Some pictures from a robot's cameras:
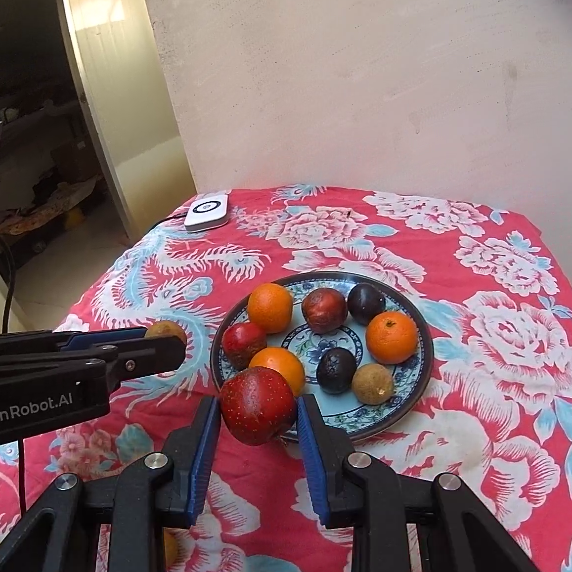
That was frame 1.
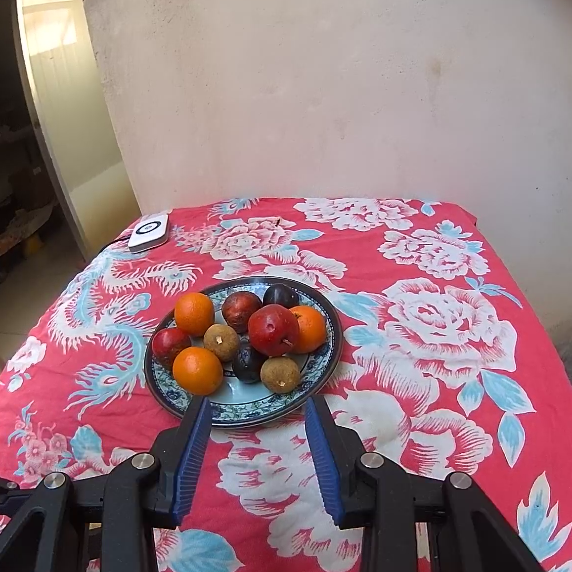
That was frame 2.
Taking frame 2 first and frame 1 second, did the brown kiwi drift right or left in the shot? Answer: right
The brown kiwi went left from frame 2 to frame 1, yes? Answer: no
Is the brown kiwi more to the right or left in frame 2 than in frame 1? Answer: left
